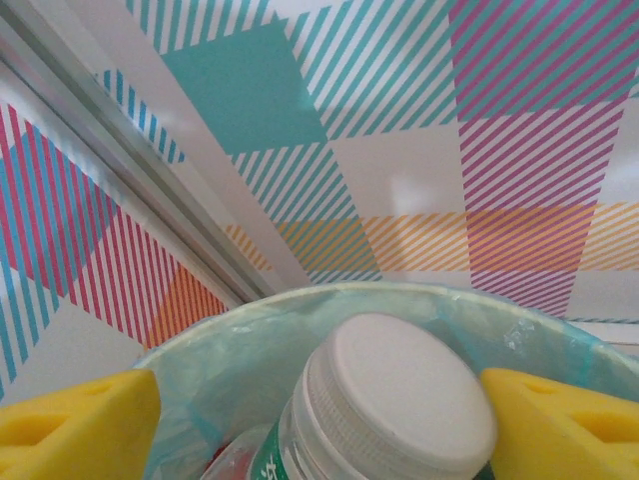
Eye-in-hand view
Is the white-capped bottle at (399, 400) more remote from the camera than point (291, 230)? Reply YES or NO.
NO
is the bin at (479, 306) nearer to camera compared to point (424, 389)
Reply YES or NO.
NO
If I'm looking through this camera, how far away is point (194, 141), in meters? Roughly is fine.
0.31 meters
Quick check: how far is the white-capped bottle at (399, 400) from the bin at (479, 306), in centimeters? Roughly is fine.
6 centimeters
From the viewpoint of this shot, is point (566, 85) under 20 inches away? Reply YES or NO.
YES
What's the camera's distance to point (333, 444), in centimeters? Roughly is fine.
8 centimeters
